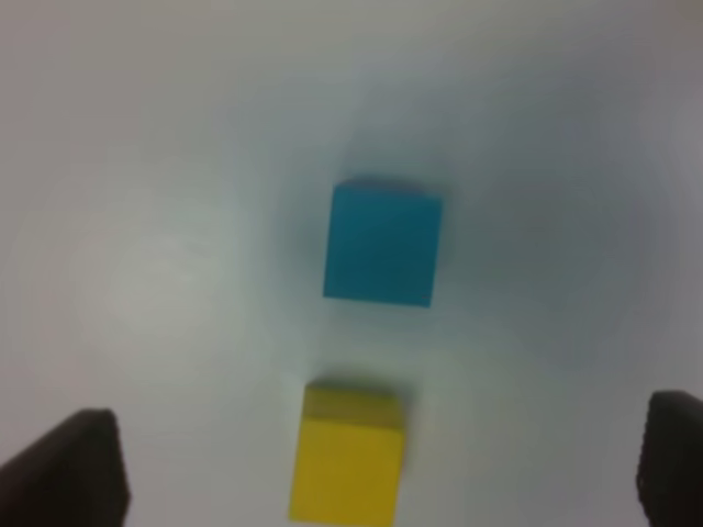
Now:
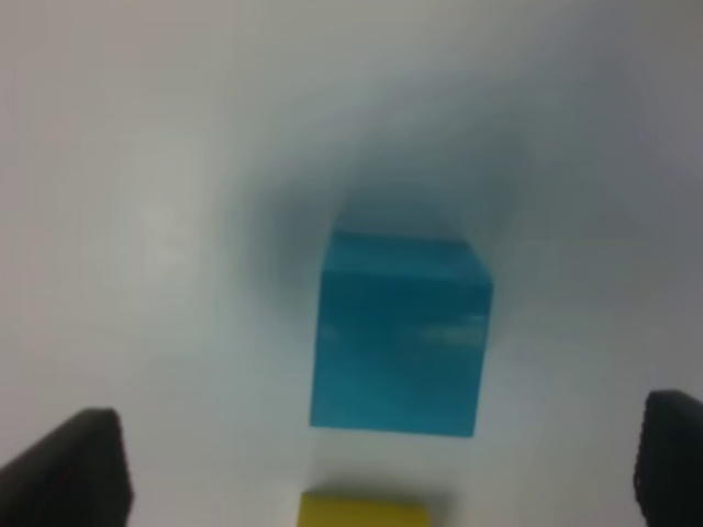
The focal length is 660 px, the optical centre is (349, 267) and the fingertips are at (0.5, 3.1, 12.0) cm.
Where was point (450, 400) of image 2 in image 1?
[415, 277]
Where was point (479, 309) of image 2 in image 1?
[433, 215]
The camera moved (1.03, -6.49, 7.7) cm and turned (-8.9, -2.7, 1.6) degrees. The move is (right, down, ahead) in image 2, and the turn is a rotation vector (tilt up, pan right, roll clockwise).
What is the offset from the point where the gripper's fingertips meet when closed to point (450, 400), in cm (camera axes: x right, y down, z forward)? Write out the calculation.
In image 1: (415, 277)
Lens distortion: small
With the camera's turn undone = (415, 277) rotated by (8.9, 2.7, -1.6) degrees = (446, 171)
Disparity in y = 171 − 400 = -229 px
Pixels from centre = 171 − 267 = -96 px
Depth = (focal length × move down − pixels from centre × move ahead) ÷ disparity = (660 × (-6.49) − (-96) × 7.7) ÷ (-229) = (-4283.4 − (-739.2)) ÷ (-229) = -3544.2 ÷ (-229) = 15.5 cm
Right of the camera = (x − centre x) × depth ÷ focal length = (450 − 349) × 15.5 ÷ 660 = 2.4 cm
Down from the camera = (y − centre y) × depth ÷ focal length = (400 − 267) × 15.5 ÷ 660 = 3.1 cm
Offset = (right, down, depth) − fingertips = (2.4, 3.1, 15.5) − (0.5, 3.1, 12.0) = (1.9, 0.0, 3.5) cm
Would the fingertips close on that exact spot? no
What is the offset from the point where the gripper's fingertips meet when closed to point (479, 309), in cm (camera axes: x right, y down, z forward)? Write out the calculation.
In image 1: (433, 215)
Lens distortion: small
With the camera's turn undone = (433, 215) rotated by (8.9, 2.7, -1.6) degrees = (464, 106)
Disparity in y = 106 − 309 = -203 px
Pixels from centre = 106 − 267 = -161 px
Depth = (focal length × move down − pixels from centre × move ahead) ÷ disparity = (660 × (-6.49) − (-161) × 7.7) ÷ (-203) = (-4283.4 − (-1239.7)) ÷ (-203) = -3043.7 ÷ (-203) = 15.0 cm
Right of the camera = (x − centre x) × depth ÷ focal length = (479 − 349) × 15.0 ÷ 660 = 3.0 cm
Down from the camera = (y − centre y) × depth ÷ focal length = (309 − 267) × 15.0 ÷ 660 = 1.0 cm
Offset = (right, down, depth) − fingertips = (3.0, 1.0, 15.0) − (0.5, 3.1, 12.0) = (2.5, -2.1, 3.0) cm
Would the fingertips close on that exact spot? no
